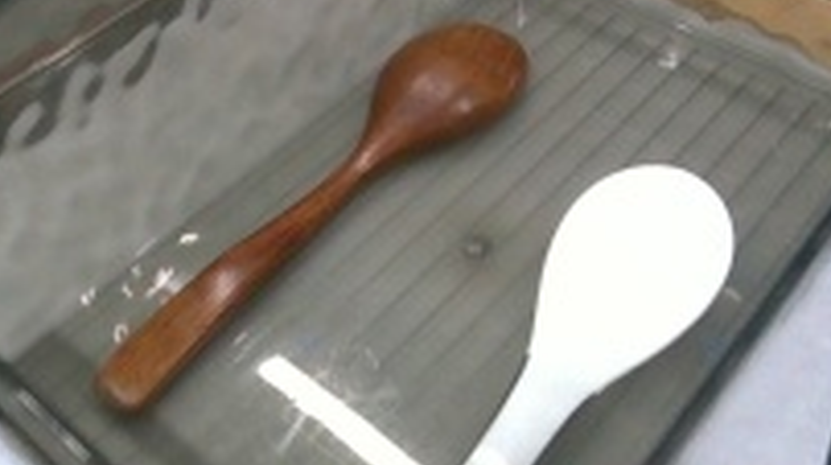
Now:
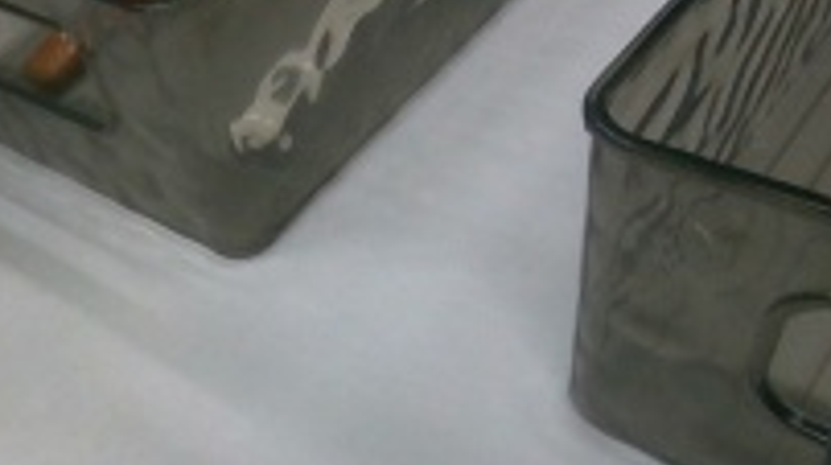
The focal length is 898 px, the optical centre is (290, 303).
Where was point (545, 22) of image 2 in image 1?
[764, 434]
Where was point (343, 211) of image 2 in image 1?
out of view
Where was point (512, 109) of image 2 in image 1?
out of view
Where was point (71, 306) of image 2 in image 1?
out of view
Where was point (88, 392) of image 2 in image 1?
out of view
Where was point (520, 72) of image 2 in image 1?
out of view
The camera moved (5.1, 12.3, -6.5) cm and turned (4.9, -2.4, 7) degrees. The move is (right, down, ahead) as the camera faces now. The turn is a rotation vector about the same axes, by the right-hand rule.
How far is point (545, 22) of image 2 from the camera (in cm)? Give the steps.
Match in image 1: (764, 434)
Lens distortion: small
Without the rotation = (764, 434) rotated by (-4.9, 2.4, -7) degrees = (838, 454)
Parallax in y = 454 - 22 = 432 px
Pixels from centre = 454 - 303 = 151 px
Depth = (focal length * move down - pixels from centre * move ahead) / parallax = (898 * 12.3 - 151 * (-6.5)) / 432 = (11045.4 - (-981.5)) / 432 = 12026.9 / 432 = 27.8 cm
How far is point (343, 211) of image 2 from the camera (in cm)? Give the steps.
Match in image 1: out of view, so can't triangulate
Depth by eye ~ 24.0 cm
